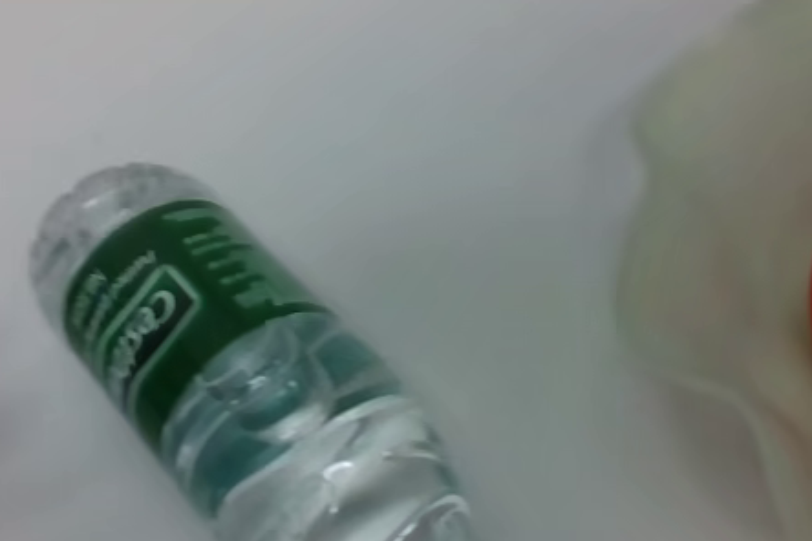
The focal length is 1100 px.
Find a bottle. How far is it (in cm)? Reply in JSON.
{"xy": [282, 426], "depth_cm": 25.4}
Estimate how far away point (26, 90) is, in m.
0.42
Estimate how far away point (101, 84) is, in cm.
41.6
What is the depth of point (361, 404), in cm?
25.6
